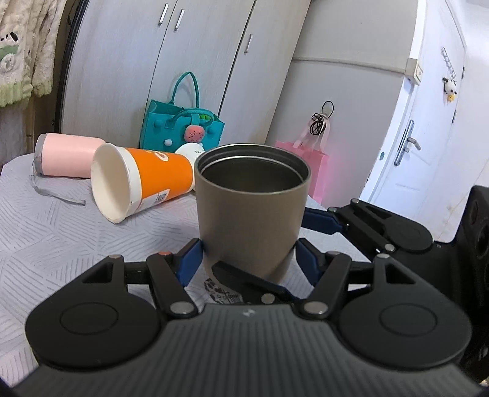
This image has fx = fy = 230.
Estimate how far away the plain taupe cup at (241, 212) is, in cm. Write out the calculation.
Physical size ≈ 6.3 cm
Endpoints: (198, 211), (303, 214)
Size in the image = √((303 − 198)² + (214 − 211)²) = 105 px
Depth = focal length × physical size ÷ size in the image = 230 × 6.3 ÷ 105 = 13.8 cm
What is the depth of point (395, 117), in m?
0.732
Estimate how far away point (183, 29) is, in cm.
74.9
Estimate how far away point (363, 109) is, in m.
0.837
